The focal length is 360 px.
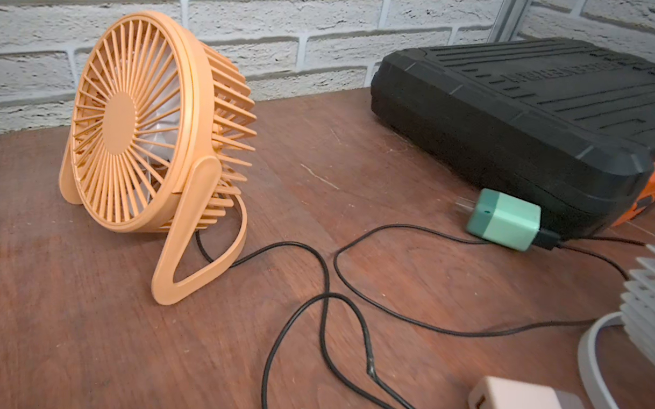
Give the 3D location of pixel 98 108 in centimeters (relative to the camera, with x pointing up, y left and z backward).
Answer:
(6.1, 15.7, -22.5)

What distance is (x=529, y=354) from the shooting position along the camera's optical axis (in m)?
0.246

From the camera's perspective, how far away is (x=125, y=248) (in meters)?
0.237

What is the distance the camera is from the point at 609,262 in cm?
31.8

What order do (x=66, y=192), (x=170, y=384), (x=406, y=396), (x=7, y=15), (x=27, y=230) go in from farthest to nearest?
1. (x=7, y=15)
2. (x=66, y=192)
3. (x=27, y=230)
4. (x=406, y=396)
5. (x=170, y=384)

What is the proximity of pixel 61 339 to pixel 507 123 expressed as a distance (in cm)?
36.7

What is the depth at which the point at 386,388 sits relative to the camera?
0.189 metres

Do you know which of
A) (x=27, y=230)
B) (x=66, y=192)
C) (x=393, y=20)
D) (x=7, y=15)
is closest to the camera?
(x=27, y=230)

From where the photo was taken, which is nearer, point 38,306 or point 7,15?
point 38,306

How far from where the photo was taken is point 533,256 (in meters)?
0.323

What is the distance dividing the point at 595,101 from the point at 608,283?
0.165 meters

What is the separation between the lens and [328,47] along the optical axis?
54.2 cm

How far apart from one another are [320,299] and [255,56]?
0.362 metres

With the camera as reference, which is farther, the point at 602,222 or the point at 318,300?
the point at 602,222

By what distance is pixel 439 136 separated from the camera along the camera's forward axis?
402mm

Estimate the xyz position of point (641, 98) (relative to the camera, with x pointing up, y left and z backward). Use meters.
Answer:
(0.094, -0.293, -0.423)

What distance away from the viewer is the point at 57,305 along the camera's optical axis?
19.1 cm

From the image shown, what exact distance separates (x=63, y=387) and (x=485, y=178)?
14.32 inches

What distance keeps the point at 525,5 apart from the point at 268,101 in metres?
0.488

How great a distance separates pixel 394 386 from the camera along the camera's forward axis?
20.7 cm

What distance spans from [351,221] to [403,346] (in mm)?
110

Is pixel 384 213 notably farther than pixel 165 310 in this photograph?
Yes

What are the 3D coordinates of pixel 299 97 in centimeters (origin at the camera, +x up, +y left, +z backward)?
(13.3, 4.2, -49.5)
